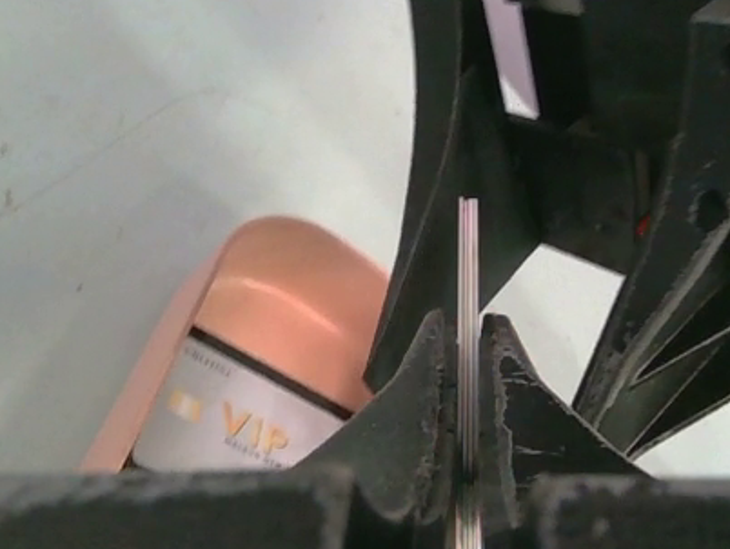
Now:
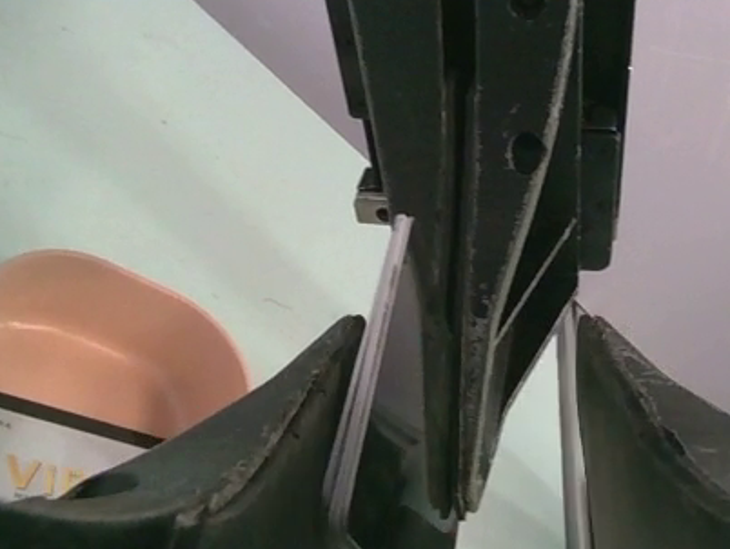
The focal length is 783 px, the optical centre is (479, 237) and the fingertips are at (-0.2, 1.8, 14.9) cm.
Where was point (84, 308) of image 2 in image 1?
[309, 277]
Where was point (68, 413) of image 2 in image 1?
[279, 373]
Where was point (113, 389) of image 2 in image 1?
[322, 359]
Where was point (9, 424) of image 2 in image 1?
[229, 373]
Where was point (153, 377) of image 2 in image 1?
[357, 353]
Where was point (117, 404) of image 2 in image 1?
[322, 373]
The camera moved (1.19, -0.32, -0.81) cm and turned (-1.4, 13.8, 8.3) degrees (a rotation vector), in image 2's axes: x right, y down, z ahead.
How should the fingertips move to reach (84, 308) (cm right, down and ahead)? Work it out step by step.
Same point in image 1: (309, 277)
Lens distortion: small, but the shift is too small to rely on once the turn is undone
Estimated depth ≈ 29.0 cm
Right of the camera ≈ -14.8 cm
Down from the camera ≈ 2.6 cm
Offset = (right, down, depth) - fingertips = (-14.8, 2.6, 29.0) - (-0.2, 1.8, 14.9) = (-14.6, 0.8, 14.1) cm
If I closed now, would that point be between the fingertips? no
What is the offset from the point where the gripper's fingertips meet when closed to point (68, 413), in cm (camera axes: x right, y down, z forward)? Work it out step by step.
Same point in image 1: (279, 373)
Lens distortion: small, but the shift is too small to rely on once the turn is undone
Estimated depth ≈ 27.6 cm
Right of the camera ≈ -14.7 cm
Down from the camera ≈ 6.3 cm
Offset = (right, down, depth) - fingertips = (-14.7, 6.3, 27.6) - (-0.2, 1.8, 14.9) = (-14.5, 4.5, 12.7) cm
If I closed now, would that point be between the fingertips? no
